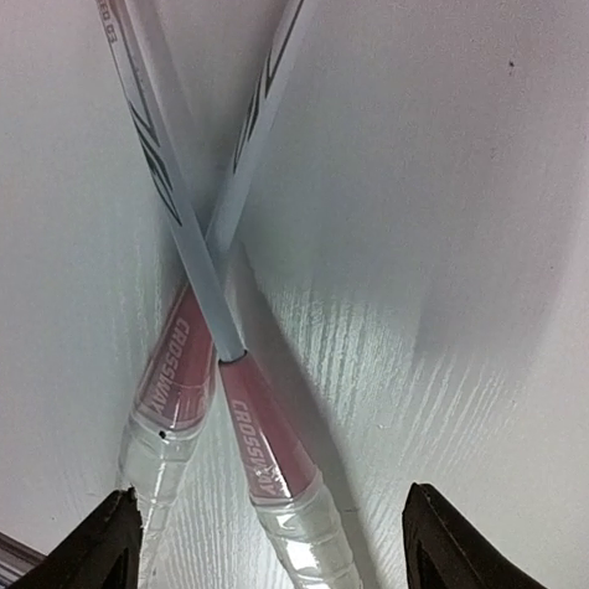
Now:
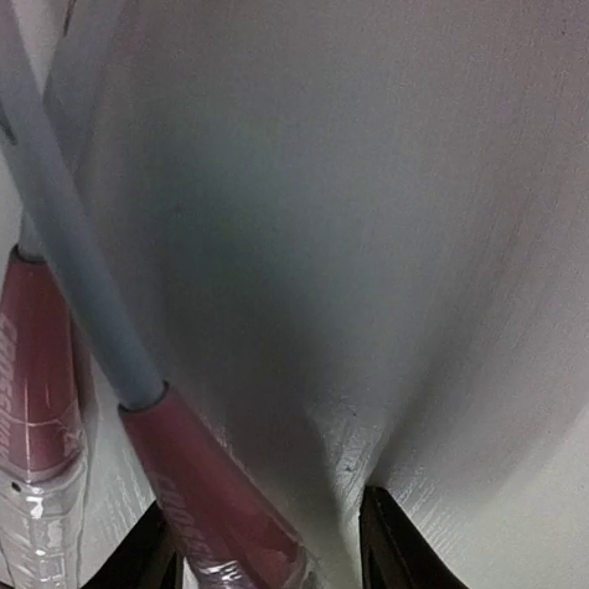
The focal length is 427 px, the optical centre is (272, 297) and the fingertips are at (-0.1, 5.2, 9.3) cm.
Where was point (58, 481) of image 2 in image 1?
[189, 432]
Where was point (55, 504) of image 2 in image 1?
[182, 451]
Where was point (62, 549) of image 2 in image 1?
[170, 499]
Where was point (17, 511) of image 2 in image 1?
[153, 457]
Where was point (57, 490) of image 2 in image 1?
[186, 440]
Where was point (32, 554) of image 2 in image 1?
[148, 501]
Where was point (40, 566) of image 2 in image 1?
[149, 513]
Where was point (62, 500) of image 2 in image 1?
[186, 448]
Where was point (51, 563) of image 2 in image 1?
[157, 513]
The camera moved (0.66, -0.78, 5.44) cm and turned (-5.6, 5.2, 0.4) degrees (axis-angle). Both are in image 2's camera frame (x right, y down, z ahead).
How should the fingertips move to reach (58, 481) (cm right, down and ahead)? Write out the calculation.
In image 1: (189, 432)
Lens distortion: too large to triangulate
Depth ≈ 7.5 cm
Right of the camera ≈ -4.4 cm
Down from the camera ≈ 3.8 cm
From the fingertips = (right, down, depth) - fingertips = (-4.4, 3.8, 7.5) - (-0.1, 5.2, 9.3) = (-4.3, -1.4, -1.8) cm
If I closed now, would that point be between the fingertips? no
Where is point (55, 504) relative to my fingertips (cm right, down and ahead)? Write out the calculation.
In image 1: (182, 451)
Lens distortion: too large to triangulate
Depth ≈ 7.8 cm
Right of the camera ≈ -4.8 cm
Down from the camera ≈ 4.5 cm
From the fingertips = (right, down, depth) - fingertips = (-4.8, 4.5, 7.8) - (-0.1, 5.2, 9.3) = (-4.7, -0.7, -1.5) cm
If I closed now, would that point be between the fingertips? maybe
